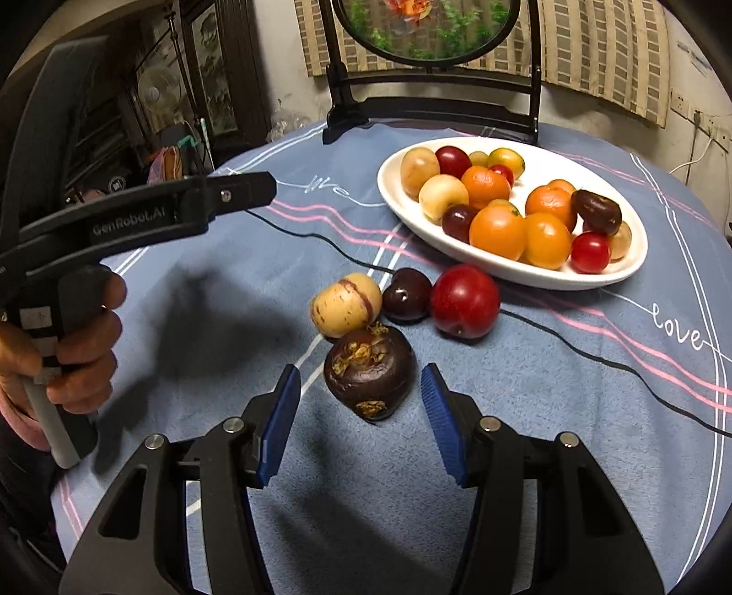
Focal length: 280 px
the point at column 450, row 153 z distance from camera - 23 cm
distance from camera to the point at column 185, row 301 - 20 cm
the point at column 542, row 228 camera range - 15 cm
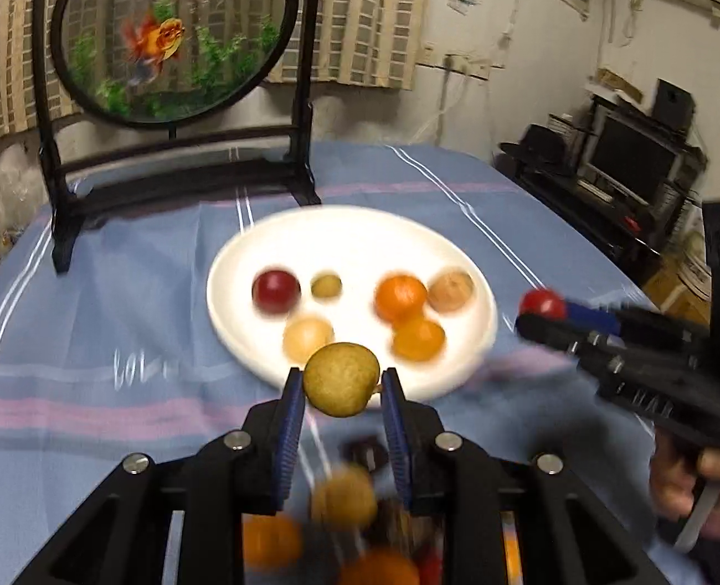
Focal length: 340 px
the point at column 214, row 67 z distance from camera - 31 cm
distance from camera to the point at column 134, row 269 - 30 cm
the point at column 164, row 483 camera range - 6 cm
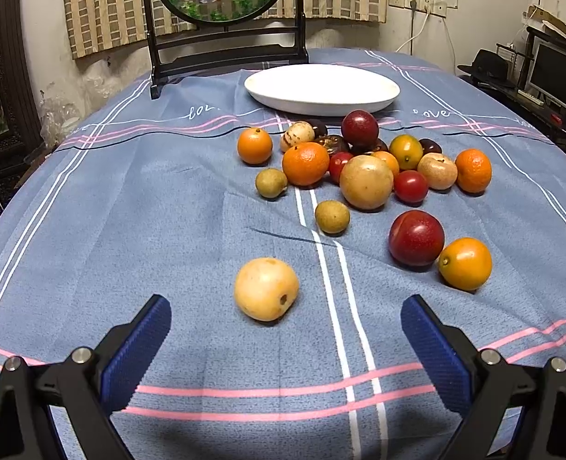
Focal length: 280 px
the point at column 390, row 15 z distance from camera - 99 cm
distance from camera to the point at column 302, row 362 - 14 cm
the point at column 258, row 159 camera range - 29 cm
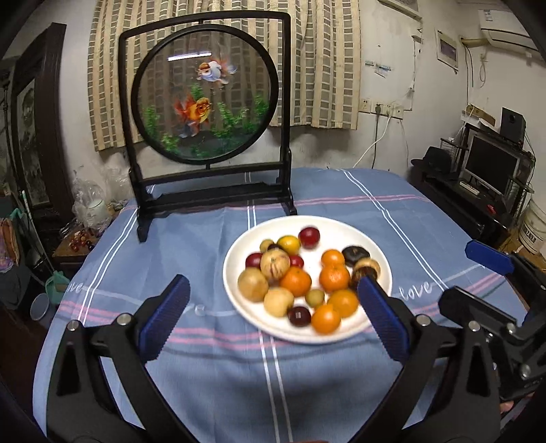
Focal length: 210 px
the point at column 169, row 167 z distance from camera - 103 cm
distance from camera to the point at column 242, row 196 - 48 cm
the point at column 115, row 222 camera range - 42 cm
